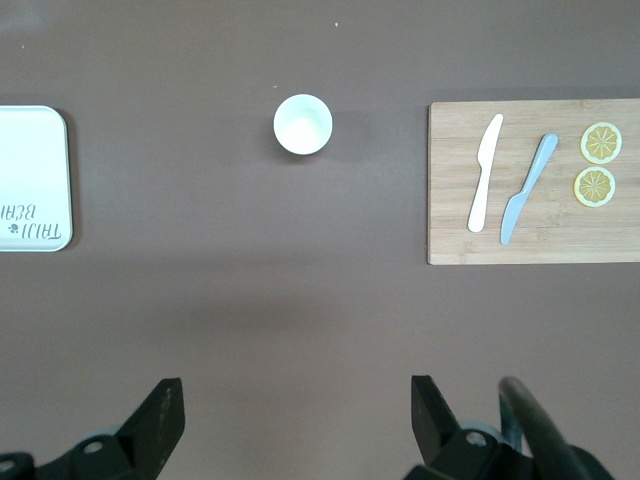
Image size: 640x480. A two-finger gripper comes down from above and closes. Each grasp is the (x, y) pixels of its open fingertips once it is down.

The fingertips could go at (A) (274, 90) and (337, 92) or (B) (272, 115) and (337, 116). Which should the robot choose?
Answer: B

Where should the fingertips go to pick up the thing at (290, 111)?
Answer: [[276, 142], [335, 120]]

